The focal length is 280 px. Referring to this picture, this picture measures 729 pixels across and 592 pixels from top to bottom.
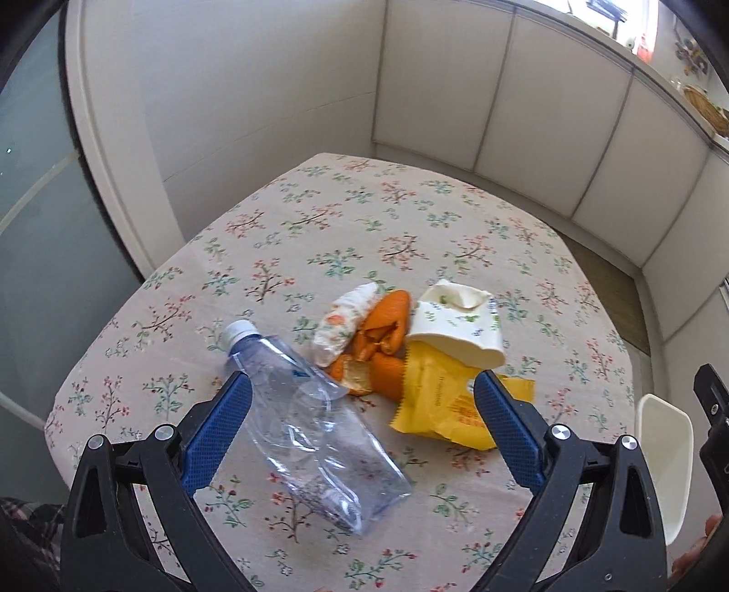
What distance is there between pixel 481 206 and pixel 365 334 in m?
0.291

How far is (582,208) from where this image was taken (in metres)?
0.725

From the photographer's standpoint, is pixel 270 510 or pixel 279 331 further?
pixel 279 331

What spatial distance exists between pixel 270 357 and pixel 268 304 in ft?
0.279

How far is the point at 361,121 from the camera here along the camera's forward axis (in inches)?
32.43

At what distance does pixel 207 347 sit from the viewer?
22.6 centimetres

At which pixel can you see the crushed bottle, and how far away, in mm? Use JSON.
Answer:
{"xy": [315, 428], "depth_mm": 170}

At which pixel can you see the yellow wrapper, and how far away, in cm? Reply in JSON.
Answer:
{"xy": [438, 401], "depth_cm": 18.7}

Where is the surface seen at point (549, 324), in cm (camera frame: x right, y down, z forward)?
(21.5, 3.1, 27.4)

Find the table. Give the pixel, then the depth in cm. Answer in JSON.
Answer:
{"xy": [365, 218], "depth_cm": 34.5}

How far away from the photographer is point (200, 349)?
22.4 cm

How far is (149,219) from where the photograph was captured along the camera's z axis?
0.836 feet

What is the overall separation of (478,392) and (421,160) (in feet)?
3.386

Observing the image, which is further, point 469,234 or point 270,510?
point 469,234

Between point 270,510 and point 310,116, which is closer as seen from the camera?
point 270,510

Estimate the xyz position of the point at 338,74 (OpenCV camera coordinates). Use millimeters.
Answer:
(-70, -606, 585)

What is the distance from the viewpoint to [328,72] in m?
0.548

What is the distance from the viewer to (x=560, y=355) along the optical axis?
0.820 ft

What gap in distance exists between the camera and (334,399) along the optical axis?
0.602 ft

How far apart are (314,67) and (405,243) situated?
548 millimetres
